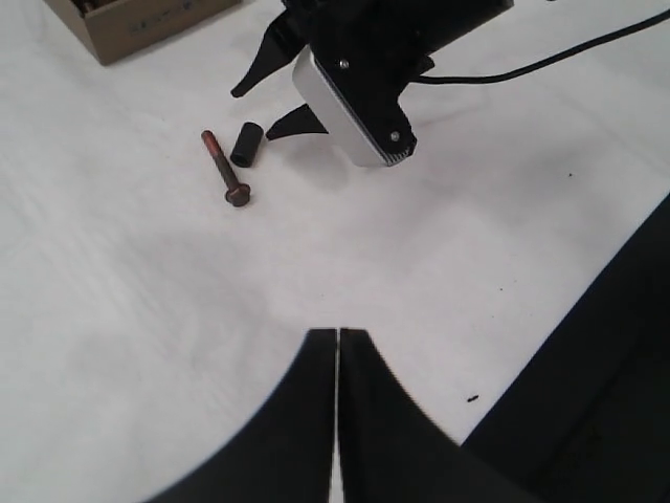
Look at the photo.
| the point at 243,312 depth (from camera) | 36 cm |
| closer to camera (the point at 41,34 vs the point at 261,365) | the point at 261,365 |
| camera range to the point at 140,284 | 36 cm |
| the point at 214,265 depth estimate | 37 cm |
